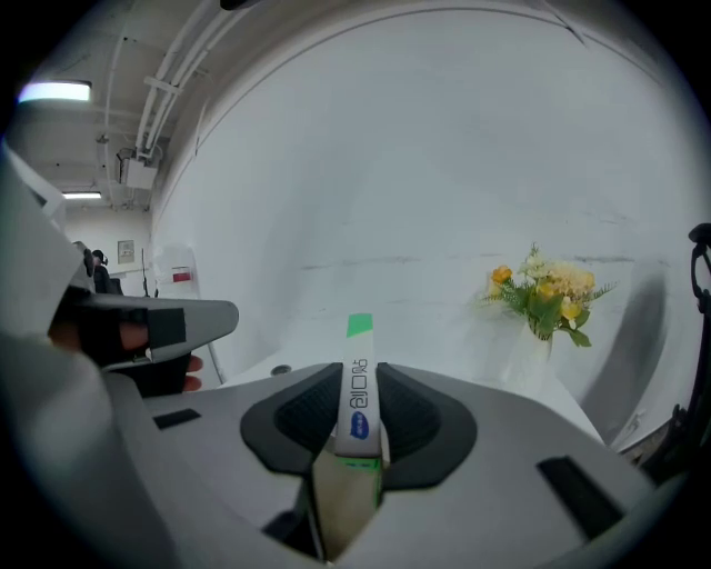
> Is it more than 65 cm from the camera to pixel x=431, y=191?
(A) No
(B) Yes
(A)
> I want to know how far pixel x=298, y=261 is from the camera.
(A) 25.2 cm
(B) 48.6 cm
(B)
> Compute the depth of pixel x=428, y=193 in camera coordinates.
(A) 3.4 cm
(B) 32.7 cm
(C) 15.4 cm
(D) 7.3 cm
(B)
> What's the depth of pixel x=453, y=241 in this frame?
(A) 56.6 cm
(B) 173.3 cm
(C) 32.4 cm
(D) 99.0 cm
(C)
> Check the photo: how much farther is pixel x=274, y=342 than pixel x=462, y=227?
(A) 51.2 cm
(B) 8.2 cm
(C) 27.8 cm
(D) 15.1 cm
(C)
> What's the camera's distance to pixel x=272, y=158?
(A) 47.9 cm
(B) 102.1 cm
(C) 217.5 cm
(A)
